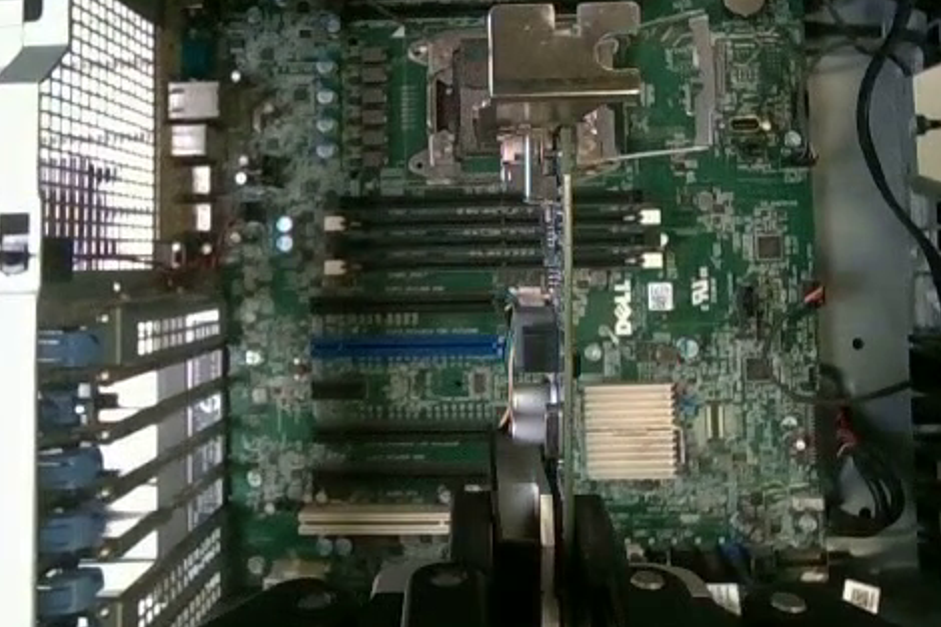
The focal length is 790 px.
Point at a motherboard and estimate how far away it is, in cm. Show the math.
Pixel: (385, 251)
Edges: (223, 269), (811, 224)
Apparent size = sqrt((811 - 223)^2 + (269 - 224)^2) = 590 px
True size ≈ 28.7 cm
Depth = focal length * true size / apparent size = 790 * 28.7 / 590 = 38.4 cm
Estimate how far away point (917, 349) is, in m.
0.326
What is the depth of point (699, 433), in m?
0.375
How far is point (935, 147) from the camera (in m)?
0.298
